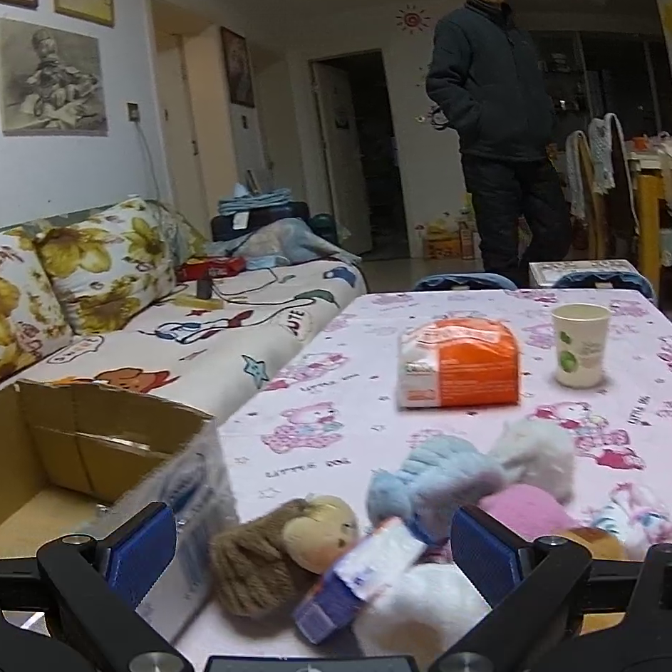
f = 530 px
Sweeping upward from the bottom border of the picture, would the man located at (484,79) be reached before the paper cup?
no
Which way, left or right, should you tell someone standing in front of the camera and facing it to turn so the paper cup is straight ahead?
left
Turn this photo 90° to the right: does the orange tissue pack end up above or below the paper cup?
above
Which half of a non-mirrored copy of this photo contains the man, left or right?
right
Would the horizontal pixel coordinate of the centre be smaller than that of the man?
yes
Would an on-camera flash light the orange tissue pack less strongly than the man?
no
